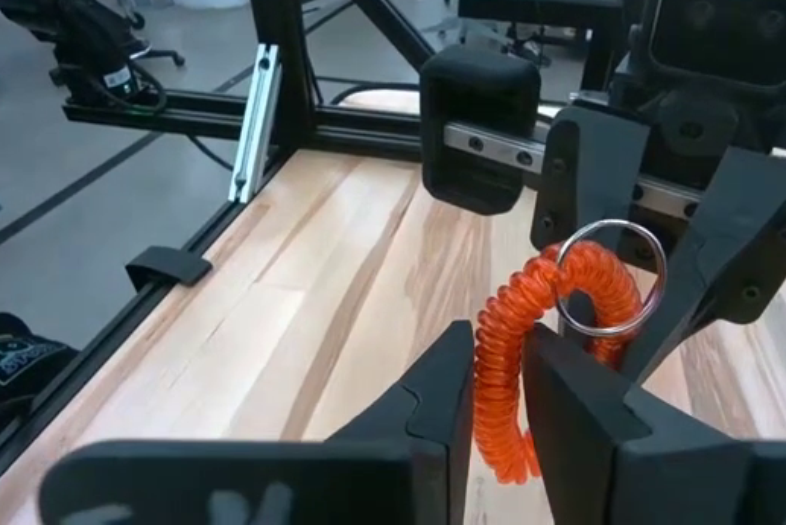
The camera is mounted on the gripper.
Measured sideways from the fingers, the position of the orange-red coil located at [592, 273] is 1.9 cm to the right.
